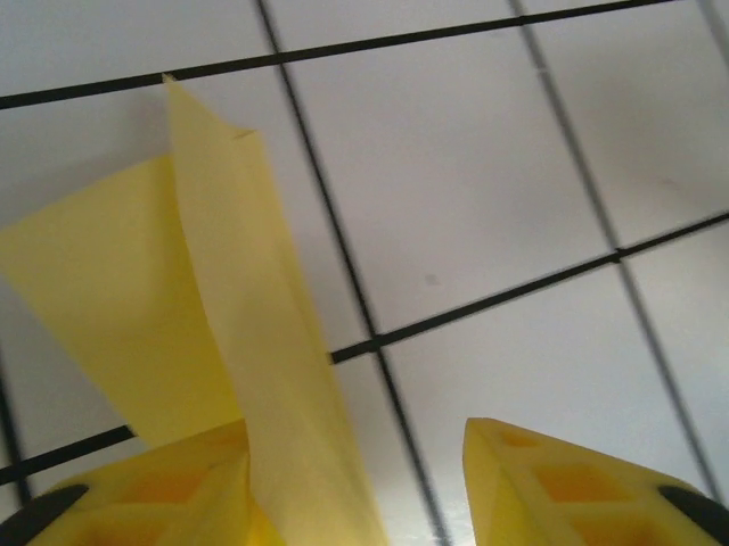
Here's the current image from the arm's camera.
Q: Tell me the distance from the viewpoint to the spot at pixel 598,110. Use a full sentence.
A: Relative to the camera, the spot at pixel 598,110 sits at a depth of 7.0 inches.
Q: Which is the far one, the spot at pixel 153,263 or the spot at pixel 599,290? Use a full sentence.
A: Of the two, the spot at pixel 153,263 and the spot at pixel 599,290, the farther is the spot at pixel 599,290.
Q: Determine whether the spot at pixel 517,101 is positioned at a distance of less than 13 inches from the camera. Write 1 for yes and 0 for no.
A: 1
Q: Roughly how far is the spot at pixel 598,110 from the spot at pixel 599,290 in the actual scene? Use a full sentence.
A: Measured in 3D, the distance from the spot at pixel 598,110 to the spot at pixel 599,290 is 2.9 inches.
Q: distance camera the spot at pixel 33,199
Use a full sentence.
A: Judging by eye, the spot at pixel 33,199 is 4.9 inches from the camera.
Q: Guess how far the spot at pixel 272,201 is from the lens. Use a full sentence.
A: Looking through the camera, the spot at pixel 272,201 is about 5.6 inches away.
Q: Depth to the spot at pixel 109,269, please. Use a full sentence.
A: The distance from the camera to the spot at pixel 109,269 is 4.9 inches.
